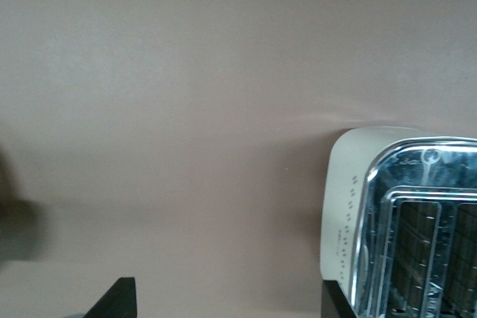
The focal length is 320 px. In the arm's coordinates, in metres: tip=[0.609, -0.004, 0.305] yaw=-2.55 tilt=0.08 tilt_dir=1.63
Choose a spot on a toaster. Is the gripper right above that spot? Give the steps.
Toaster: pixel (412, 244)
Where the gripper would land: (251, 174)
Gap right in the picture ≈ 0.171 m
Gap up in the picture ≈ -0.044 m
Picture right, in the arm's axes = (cos(yaw), sin(yaw)) = (cos(-2.55), sin(-2.55)) = (-0.830, -0.558)
Picture up, in the arm's axes = (-sin(yaw), cos(yaw)) = (0.558, -0.830)
Move = gap right × picture right + gap up × picture up = 0.171 × (-0.830, -0.558) + (-0.044) × (0.558, -0.830) = (-0.166, -0.059) m
New position = tip + move = (0.609, -0.004) + (-0.166, -0.059) = (0.443, -0.063) m
Length of the move = √((-0.166)² + (-0.059)²) = 0.176 m
Lined up (within 0.02 m)? 0.176 ≥ 0.02, so no
